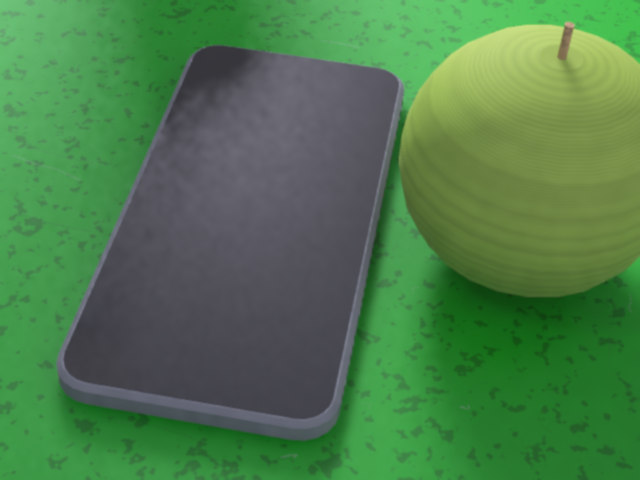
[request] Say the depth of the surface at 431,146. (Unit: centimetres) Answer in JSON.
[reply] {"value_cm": 30.8}
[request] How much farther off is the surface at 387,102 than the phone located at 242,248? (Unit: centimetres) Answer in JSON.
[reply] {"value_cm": 5.3}
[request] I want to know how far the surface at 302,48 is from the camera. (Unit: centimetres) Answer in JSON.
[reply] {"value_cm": 42.5}
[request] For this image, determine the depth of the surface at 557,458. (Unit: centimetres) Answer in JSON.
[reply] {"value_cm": 30.1}
